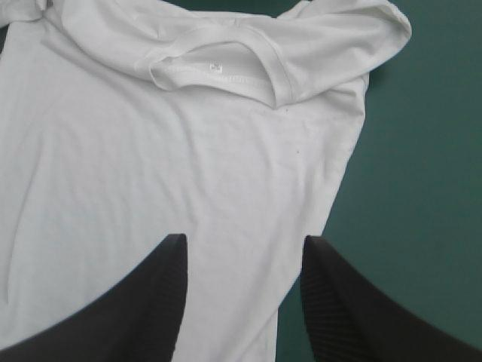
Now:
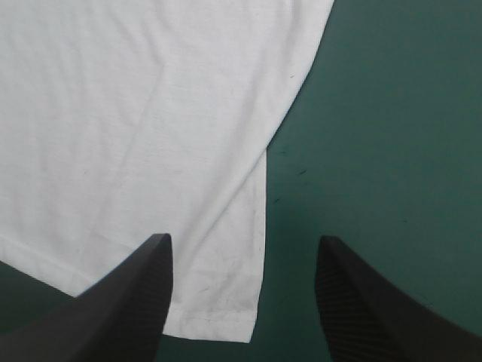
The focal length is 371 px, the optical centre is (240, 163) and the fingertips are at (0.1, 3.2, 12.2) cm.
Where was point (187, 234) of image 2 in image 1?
out of view
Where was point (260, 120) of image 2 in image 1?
[274, 282]
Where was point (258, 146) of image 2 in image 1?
[271, 306]
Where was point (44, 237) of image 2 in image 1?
out of view
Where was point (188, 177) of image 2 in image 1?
[210, 327]
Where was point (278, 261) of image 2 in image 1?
out of view
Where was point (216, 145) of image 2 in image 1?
[236, 300]
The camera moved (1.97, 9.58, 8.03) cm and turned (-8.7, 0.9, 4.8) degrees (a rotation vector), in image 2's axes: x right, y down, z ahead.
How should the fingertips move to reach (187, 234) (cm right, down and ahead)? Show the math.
Same point in image 1: out of view, so can't triangulate
Depth ≈ 31.1 cm
Right of the camera = (x − centre x) × depth ÷ focal length = (187 − 240) × 31.1 ÷ 371 = -4.4 cm
Down from the camera = (y − centre y) × depth ÷ focal length = (234 − 163) × 31.1 ÷ 371 = 6.0 cm
From the fingertips = (right, down, depth) − fingertips = (-4.4, 6.0, 31.1) − (0.1, 3.2, 12.2) = (-4.5, 2.8, 18.9) cm
Is that point where the fingertips would close? no
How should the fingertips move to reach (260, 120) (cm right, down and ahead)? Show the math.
Same point in image 1: (274, 282)
Lens distortion: small
With the camera's turn undone = (274, 282) rotated by (8.7, -0.9, -4.8) degrees = (274, 219)
Parallax in y = 219 − 120 = 99 px
Pixels from centre = 219 − 163 = 56 px
Depth = (focal length × move down − pixels from centre × move ahead) ÷ parallax = (371 × 9.58 − 56 × 8.03) ÷ 99 = (3554.18 − 449.68) ÷ 99 = 3104.5 ÷ 99 = 31.4 cm
Right of the camera = (x − centre x) × depth ÷ focal length = (260 − 240) × 31.4 ÷ 371 = 1.7 cm
Down from the camera = (y − centre y) × depth ÷ focal length = (120 − 163) × 31.4 ÷ 371 = -3.6 cm
From the fingertips = (right, down, depth) − fingertips = (1.7, -3.6, 31.4) − (0.1, 3.2, 12.2) = (1.6, -6.8, 19.2) cm
Is that point where the fingertips would close? no
